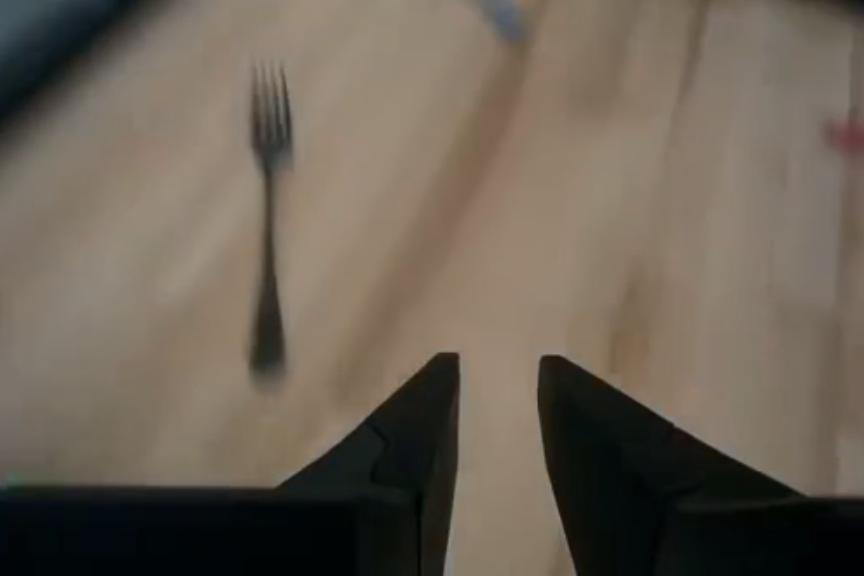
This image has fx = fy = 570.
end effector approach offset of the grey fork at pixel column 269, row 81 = 0.31 m
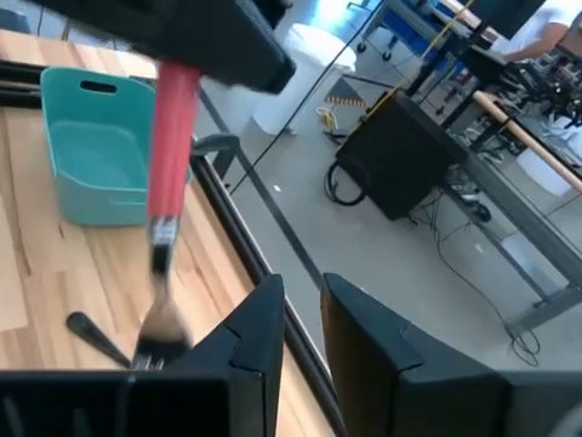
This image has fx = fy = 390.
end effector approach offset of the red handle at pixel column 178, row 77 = 0.03 m
